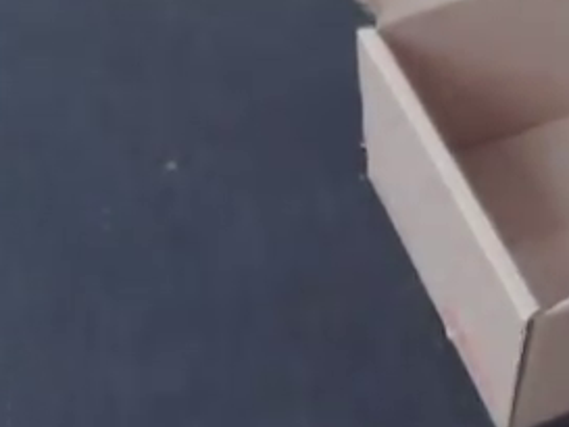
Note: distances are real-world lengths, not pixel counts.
> What is the distance between the spot at (149, 111) and the spot at (538, 78), measured point to point? A rough figure will do.
Straight line: 17 cm.
> How far away does the spot at (109, 296) sit from the point where this was shot? A rough figure will do.
Maybe 44 cm.
> Need depth of the spot at (65, 425) from the camera. A rough figure will do.
Approximately 41 cm.
> Depth of the spot at (538, 78) from the viewer? A rough figure will do.
I'd say 44 cm.
